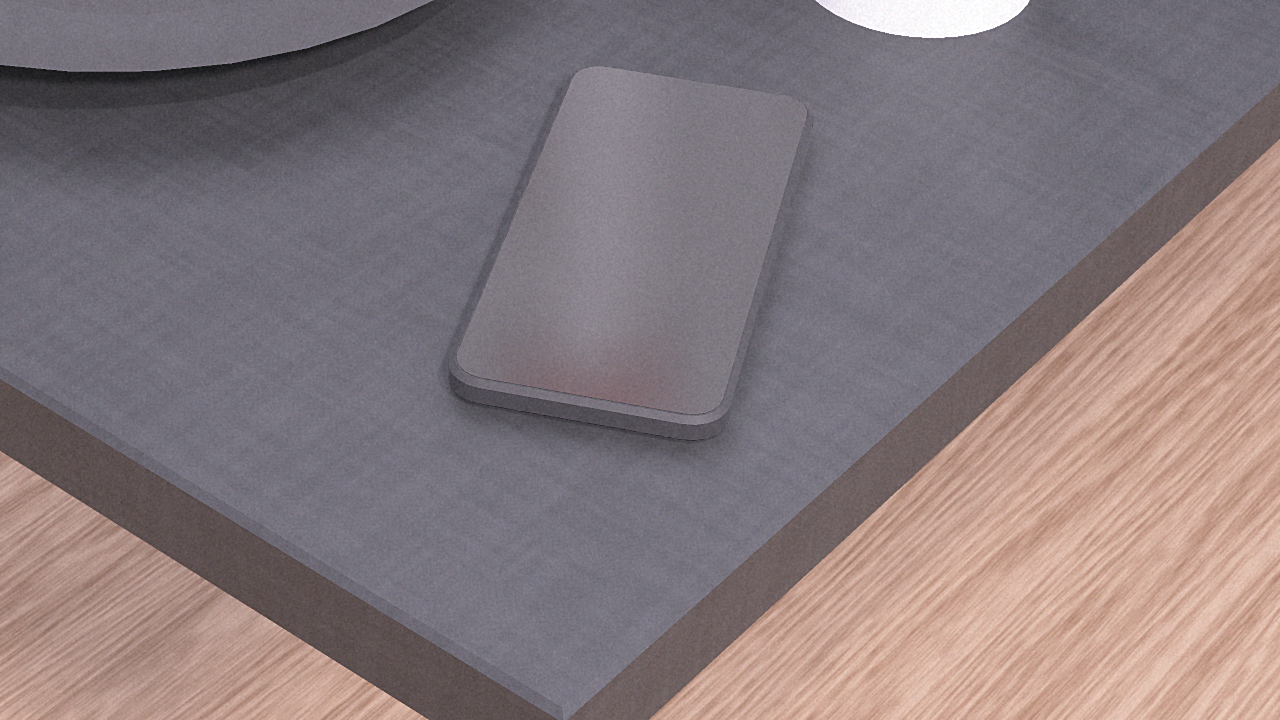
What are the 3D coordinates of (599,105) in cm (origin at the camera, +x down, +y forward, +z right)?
(-7.2, 79.6, -1.1)

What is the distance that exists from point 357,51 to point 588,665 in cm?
25.7

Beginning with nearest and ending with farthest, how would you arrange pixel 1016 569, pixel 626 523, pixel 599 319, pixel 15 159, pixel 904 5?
pixel 626 523
pixel 599 319
pixel 15 159
pixel 904 5
pixel 1016 569

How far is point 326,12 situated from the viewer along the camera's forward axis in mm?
815

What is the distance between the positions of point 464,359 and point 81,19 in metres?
0.192

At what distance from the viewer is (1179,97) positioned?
32.66 inches

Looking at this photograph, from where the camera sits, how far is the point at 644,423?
2.285 feet

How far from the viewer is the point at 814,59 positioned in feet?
2.740

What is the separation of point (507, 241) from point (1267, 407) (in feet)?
3.698

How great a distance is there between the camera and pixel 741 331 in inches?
28.37

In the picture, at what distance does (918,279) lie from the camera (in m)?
0.755

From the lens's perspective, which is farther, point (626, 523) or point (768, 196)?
point (768, 196)

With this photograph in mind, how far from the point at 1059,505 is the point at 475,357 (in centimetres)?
104.2

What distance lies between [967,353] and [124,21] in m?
0.269

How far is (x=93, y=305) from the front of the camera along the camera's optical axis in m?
0.728

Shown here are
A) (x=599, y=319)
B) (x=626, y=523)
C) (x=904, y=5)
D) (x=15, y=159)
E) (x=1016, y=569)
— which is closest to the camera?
(x=626, y=523)

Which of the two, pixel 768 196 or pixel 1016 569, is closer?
pixel 768 196

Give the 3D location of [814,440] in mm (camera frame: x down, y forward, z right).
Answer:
(20, 702, 43)

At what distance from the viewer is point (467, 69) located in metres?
0.822

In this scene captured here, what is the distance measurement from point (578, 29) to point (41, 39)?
15.7 cm

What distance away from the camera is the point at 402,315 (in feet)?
2.400

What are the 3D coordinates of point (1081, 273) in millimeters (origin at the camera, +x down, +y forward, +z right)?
(-24, 773, 121)
